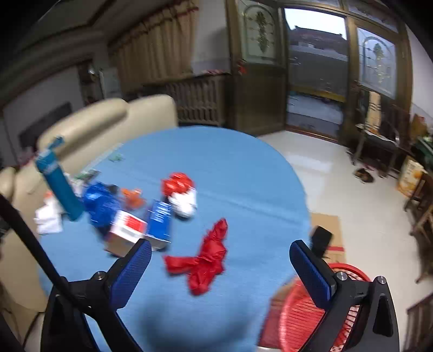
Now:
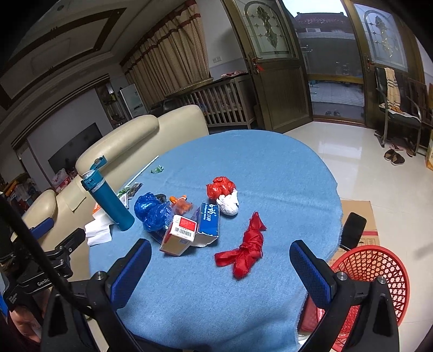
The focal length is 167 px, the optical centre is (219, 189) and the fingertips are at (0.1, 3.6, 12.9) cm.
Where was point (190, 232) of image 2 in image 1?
[137, 233]
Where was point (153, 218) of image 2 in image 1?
[100, 212]
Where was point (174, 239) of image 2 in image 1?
[118, 239]
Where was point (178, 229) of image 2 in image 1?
[123, 228]
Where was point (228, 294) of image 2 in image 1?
[178, 308]
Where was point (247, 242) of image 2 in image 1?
[207, 252]
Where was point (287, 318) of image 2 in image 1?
[245, 337]
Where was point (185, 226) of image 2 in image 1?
[131, 225]
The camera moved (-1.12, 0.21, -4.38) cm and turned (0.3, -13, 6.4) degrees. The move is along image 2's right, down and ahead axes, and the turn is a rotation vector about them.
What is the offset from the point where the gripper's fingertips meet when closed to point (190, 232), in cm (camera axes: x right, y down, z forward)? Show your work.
Same point in image 1: (137, 233)
Lens distortion: too large to triangulate
Depth ≈ 30.4 cm
Right of the camera ≈ -5.4 cm
Down from the camera ≈ 8.0 cm
From the fingertips = (right, down, depth) - fingertips = (-5.4, 8.0, 30.4) - (0.1, 3.6, 12.9) = (-5.5, 4.4, 17.5) cm
Would the fingertips close on that exact spot? no
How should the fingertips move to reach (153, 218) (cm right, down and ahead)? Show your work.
Same point in image 1: (100, 212)
Lens distortion: too large to triangulate
Depth ≈ 32.0 cm
Right of the camera ≈ -13.4 cm
Down from the camera ≈ 5.9 cm
From the fingertips = (right, down, depth) - fingertips = (-13.4, 5.9, 32.0) - (0.1, 3.6, 12.9) = (-13.5, 2.3, 19.1) cm
Would the fingertips close on that exact spot? no
